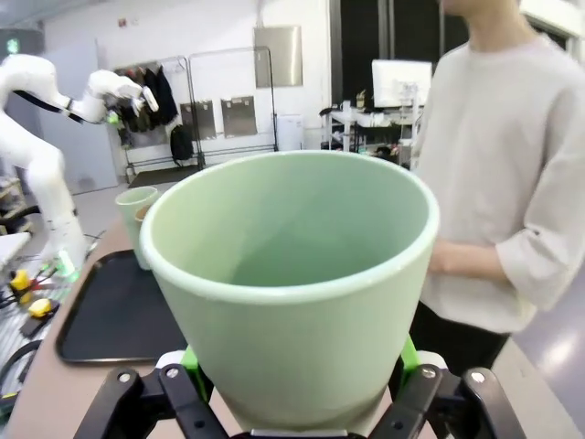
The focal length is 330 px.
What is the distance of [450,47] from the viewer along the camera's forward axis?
13.298 ft

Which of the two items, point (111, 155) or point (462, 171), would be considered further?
point (111, 155)

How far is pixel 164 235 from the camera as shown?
0.094 m

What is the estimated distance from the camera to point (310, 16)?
11.881ft

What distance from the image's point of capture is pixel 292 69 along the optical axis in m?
3.900

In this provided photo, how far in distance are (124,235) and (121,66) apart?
3.822 m

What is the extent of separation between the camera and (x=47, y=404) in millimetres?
343

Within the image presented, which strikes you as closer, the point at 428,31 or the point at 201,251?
the point at 201,251

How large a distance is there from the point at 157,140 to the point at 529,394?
4568 mm

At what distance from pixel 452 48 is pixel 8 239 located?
546.1 centimetres

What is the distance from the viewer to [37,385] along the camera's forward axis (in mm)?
369

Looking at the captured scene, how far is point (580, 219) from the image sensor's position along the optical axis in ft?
1.099

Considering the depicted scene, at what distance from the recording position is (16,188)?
2.681m

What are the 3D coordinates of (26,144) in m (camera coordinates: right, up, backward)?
(-0.757, 0.245, -0.690)

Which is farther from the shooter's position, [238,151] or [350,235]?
[238,151]

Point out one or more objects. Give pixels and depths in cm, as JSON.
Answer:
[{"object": "cup", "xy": [292, 293], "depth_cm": 5.8}]

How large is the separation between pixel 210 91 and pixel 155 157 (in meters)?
1.171

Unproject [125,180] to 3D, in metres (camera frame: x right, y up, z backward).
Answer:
(-2.249, 0.672, -3.996)
